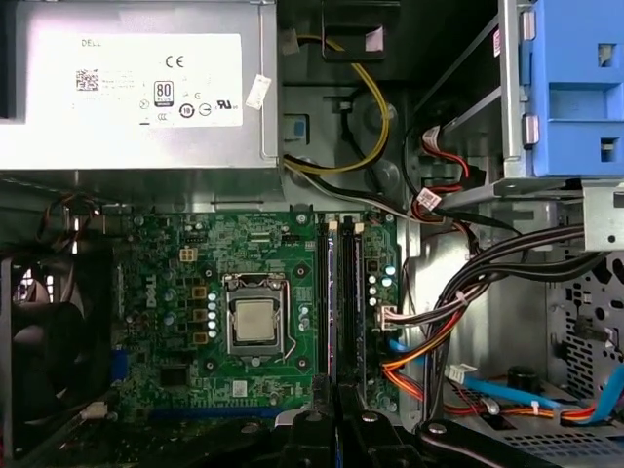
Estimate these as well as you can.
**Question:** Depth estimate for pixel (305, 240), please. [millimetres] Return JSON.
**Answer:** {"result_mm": 320}

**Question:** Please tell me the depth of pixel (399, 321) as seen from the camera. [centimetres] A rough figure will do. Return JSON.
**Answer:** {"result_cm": 29}

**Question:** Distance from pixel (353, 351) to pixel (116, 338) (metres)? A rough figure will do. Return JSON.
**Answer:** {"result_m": 0.19}

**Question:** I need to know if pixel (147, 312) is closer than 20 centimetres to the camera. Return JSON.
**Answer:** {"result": false}

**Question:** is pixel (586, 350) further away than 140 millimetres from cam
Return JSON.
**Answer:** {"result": true}

